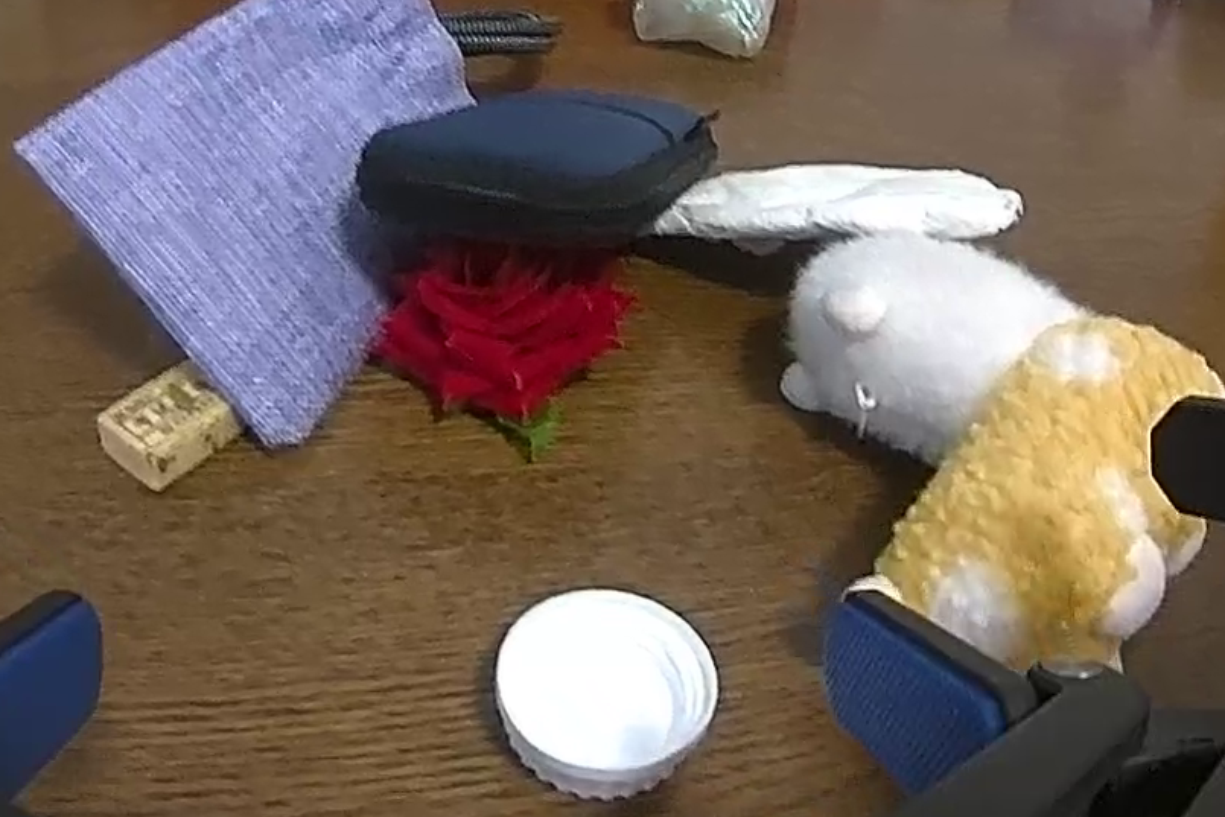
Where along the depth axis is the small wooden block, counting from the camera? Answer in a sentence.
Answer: The camera is separated from the small wooden block by 10.0 in.
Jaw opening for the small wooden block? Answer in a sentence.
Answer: The breadth of the small wooden block is about 1.1 in.
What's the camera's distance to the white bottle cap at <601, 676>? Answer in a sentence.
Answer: Judging by eye, the white bottle cap at <601, 676> is 8.0 in from the camera.
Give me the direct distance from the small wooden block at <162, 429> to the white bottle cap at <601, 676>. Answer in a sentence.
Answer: The vector from the small wooden block at <162, 429> to the white bottle cap at <601, 676> has a length of 4.6 in.
